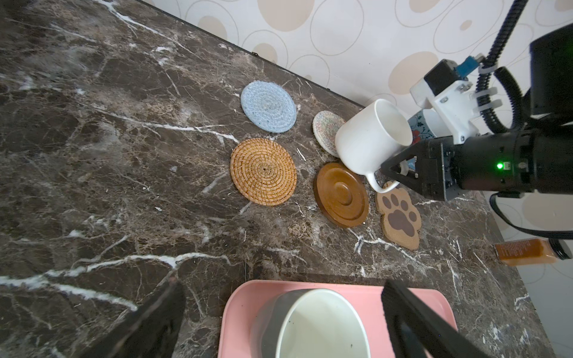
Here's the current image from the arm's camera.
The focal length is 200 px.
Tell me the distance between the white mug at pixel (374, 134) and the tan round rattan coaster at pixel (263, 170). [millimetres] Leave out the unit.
170
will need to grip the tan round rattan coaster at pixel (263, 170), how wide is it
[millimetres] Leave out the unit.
104
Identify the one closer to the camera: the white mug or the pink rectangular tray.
pink rectangular tray
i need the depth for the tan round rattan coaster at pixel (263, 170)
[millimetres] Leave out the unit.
302
